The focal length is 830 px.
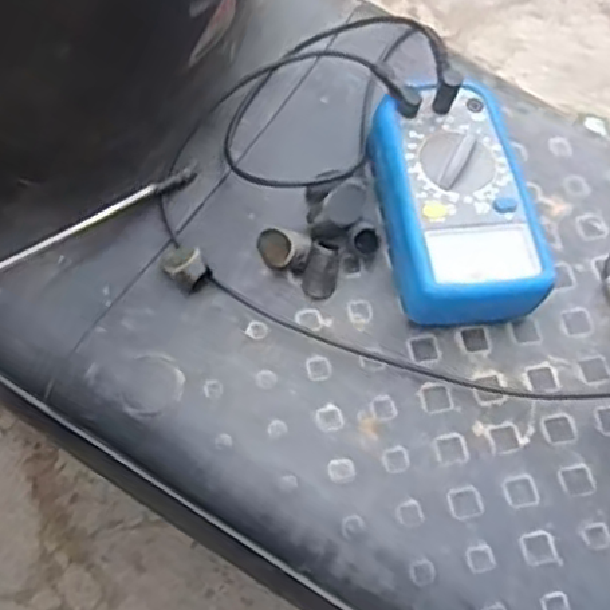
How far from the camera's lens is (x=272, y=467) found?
407mm

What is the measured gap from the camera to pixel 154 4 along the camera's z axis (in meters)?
0.354

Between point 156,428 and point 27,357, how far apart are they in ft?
0.258

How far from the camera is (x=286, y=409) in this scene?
1.381 ft

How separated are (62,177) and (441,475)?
0.236 m

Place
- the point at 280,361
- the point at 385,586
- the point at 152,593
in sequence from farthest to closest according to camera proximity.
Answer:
1. the point at 152,593
2. the point at 280,361
3. the point at 385,586

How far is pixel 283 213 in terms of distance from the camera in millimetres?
471

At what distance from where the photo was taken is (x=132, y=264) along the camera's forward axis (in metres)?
0.445

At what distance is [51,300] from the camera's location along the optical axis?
42.5cm

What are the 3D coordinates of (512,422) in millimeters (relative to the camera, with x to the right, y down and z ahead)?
(103, 61, 432)

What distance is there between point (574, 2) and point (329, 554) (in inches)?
34.01

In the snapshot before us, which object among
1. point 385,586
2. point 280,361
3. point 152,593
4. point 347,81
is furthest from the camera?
point 152,593

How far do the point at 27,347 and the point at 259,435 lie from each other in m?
0.130

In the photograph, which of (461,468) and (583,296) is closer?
(461,468)

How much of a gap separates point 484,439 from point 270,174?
0.602 feet

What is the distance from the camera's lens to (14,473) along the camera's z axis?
0.733 meters

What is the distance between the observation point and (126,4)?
34.2 centimetres

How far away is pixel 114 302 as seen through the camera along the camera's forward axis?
43.6cm

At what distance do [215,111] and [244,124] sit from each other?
18 millimetres

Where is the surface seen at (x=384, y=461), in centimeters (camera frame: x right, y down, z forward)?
(3.8, 7.8, 41.3)

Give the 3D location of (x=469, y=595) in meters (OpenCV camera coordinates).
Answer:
(0.078, 0.138, 0.390)
